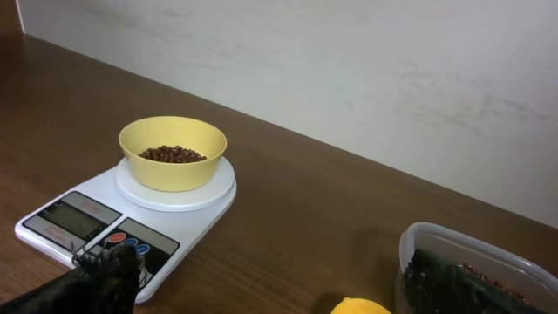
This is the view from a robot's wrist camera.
1. Tell which is farther away: pixel (93,13) or pixel (254,160).
pixel (93,13)
2. i need the depth for pixel (45,203)
(Unit: inches) Round it.
12
3. For pixel (475,105) and pixel (64,180), how much farther from the camera is the first, in inches? Round it.
6
4. How far off is pixel (451,59) from whoever took this picture, in inches? Round it.
20
5. At what distance from the camera does pixel (364,99) appear, in inches? Round it.
23
6. how far apart pixel (93,13) and pixel (45,203)
(Unit: inches) Round it.
25
